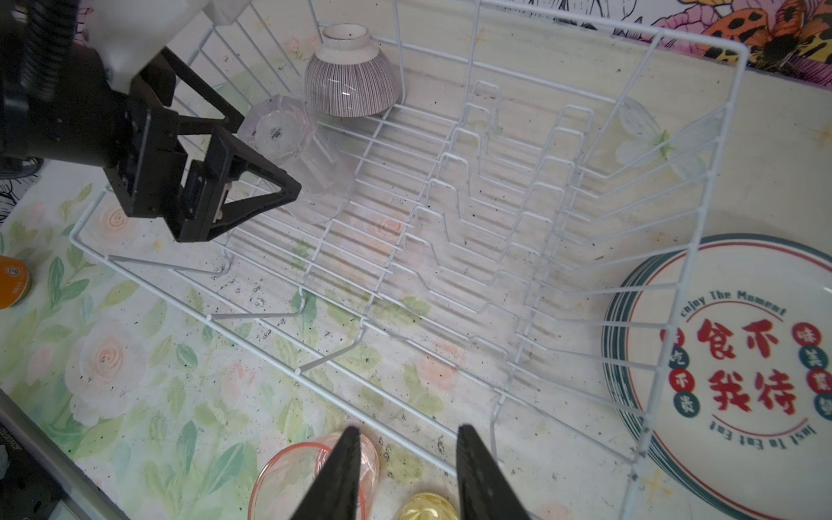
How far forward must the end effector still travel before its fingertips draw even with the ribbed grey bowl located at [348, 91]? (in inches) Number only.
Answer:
11.6
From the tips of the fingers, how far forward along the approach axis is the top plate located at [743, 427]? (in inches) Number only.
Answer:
3.3
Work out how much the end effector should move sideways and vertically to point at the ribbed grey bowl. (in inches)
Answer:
left: 2.3; up: 4.4
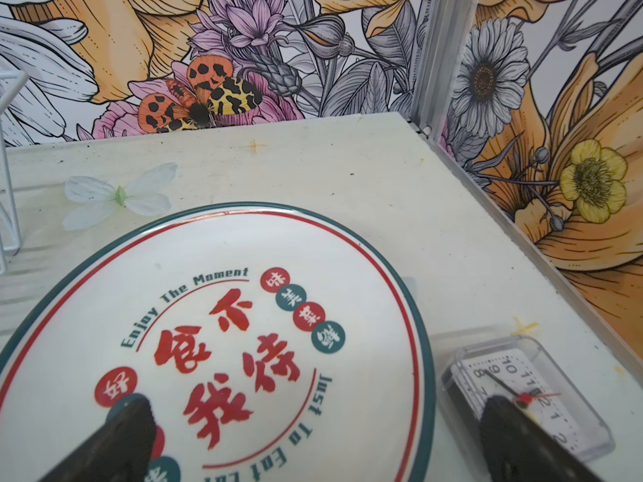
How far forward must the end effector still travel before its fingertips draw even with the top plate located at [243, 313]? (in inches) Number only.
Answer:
3.5
